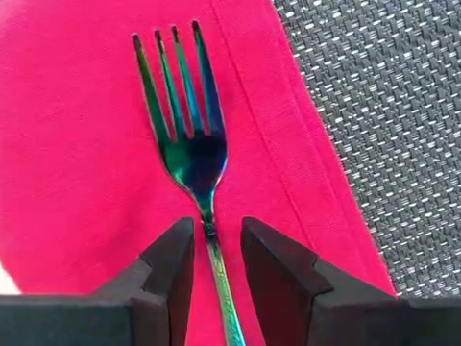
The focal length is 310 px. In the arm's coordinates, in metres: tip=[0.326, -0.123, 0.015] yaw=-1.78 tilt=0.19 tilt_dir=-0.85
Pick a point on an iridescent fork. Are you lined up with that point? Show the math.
Iridescent fork: at (199, 161)
Spot straight below the gripper: (218, 229)
Error right in the image ≈ -0.007 m
Error up in the image ≈ 0.025 m
Image right, in the arm's axes = (cos(yaw), sin(yaw)) = (cos(-1.78), sin(-1.78)) = (-0.208, -0.978)
Image up, in the arm's axes = (-sin(yaw), cos(yaw)) = (0.978, -0.208)
Move = error right × image right + error up × image up = -0.007 × (-0.208, -0.978) + 0.025 × (0.978, -0.208) = (0.026, 0.002) m
New position = tip + move = (0.326, -0.123) + (0.026, 0.002) = (0.352, -0.121) m
Distance to move = √(0.026² + 0.002²) = 0.026 m
Lined up (within 0.02 m)? 0.026 ≥ 0.02, so no
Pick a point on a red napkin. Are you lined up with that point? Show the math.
Red napkin: at (73, 144)
Spot straight below the gripper: (218, 229)
Error right in the image ≈ -0.049 m
Error up in the image ≈ 0.030 m
Image right, in the arm's axes = (cos(yaw), sin(yaw)) = (cos(-1.78), sin(-1.78)) = (-0.208, -0.978)
Image up, in the arm's axes = (-sin(yaw), cos(yaw)) = (0.978, -0.208)
Move = error right × image right + error up × image up = -0.049 × (-0.208, -0.978) + 0.030 × (0.978, -0.208) = (0.040, 0.042) m
New position = tip + move = (0.326, -0.123) + (0.040, 0.042) = (0.366, -0.081) m
Distance to move = √(0.040² + 0.042²) = 0.058 m
Lined up (within 0.02 m)? 0.058 ≥ 0.02, so no
